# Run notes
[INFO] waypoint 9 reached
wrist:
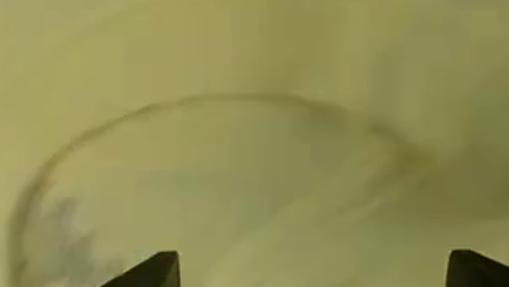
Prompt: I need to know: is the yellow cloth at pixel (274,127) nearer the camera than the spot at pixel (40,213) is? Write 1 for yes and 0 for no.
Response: 1

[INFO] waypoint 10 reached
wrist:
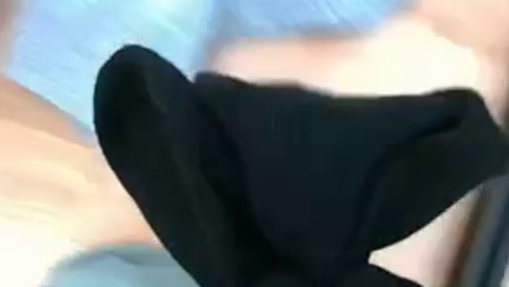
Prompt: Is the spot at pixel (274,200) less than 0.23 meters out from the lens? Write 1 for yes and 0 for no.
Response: 1

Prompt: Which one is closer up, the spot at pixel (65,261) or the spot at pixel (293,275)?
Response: the spot at pixel (293,275)

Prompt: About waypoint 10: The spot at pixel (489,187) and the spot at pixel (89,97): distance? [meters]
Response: approx. 0.199 meters

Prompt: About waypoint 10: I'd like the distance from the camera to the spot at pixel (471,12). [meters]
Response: approx. 0.278 meters

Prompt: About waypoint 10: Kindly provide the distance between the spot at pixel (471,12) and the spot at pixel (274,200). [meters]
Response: approx. 0.216 meters

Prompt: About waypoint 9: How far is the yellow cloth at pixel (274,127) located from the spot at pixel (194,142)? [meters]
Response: approx. 0.021 meters

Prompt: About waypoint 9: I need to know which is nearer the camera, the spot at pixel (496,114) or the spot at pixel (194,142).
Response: the spot at pixel (496,114)

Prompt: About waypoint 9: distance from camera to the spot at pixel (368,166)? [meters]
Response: approx. 0.126 meters

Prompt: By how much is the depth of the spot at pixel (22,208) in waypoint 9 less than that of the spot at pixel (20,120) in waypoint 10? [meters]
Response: 0.121 meters

